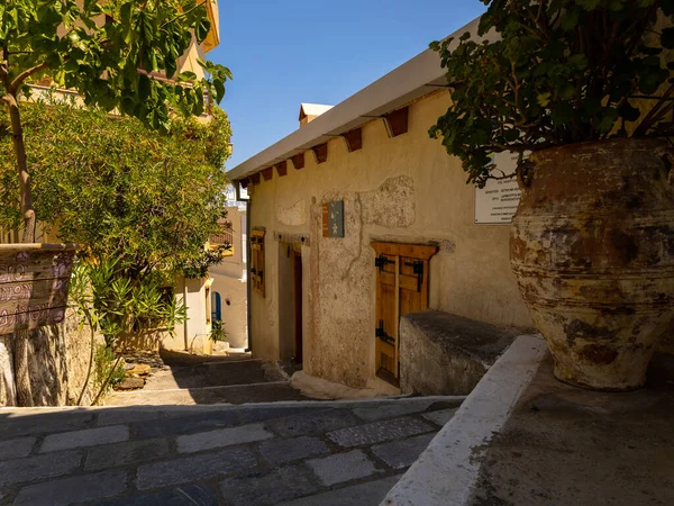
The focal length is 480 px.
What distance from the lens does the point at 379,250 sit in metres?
4.60

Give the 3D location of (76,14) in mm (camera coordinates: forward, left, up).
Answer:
(2746, 1494, 1371)

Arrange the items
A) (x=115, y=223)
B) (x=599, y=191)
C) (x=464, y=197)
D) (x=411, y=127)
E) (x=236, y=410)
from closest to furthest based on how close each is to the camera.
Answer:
1. (x=599, y=191)
2. (x=236, y=410)
3. (x=464, y=197)
4. (x=411, y=127)
5. (x=115, y=223)

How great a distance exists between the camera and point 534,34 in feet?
5.54

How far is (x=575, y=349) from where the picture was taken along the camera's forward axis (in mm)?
1661

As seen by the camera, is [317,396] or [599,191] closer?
[599,191]

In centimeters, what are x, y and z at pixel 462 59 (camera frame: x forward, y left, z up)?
(196, -51, 80)

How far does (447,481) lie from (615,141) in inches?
48.2

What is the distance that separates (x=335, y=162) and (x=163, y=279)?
6.15m

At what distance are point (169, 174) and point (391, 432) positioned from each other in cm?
776

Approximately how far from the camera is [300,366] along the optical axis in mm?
7711

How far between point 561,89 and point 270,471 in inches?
63.3

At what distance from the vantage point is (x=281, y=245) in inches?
317

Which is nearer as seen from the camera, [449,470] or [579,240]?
[449,470]

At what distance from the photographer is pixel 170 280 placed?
989 cm

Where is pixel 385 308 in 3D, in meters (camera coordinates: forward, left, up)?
(4.57, -0.47, -0.53)

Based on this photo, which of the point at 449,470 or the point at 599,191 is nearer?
the point at 449,470

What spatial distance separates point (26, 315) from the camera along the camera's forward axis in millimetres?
3006

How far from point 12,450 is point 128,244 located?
693cm

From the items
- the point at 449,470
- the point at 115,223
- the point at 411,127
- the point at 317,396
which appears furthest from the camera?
the point at 115,223

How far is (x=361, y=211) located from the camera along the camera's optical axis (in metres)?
4.96

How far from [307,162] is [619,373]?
5.32 m

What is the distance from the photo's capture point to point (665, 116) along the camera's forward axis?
2.09 meters
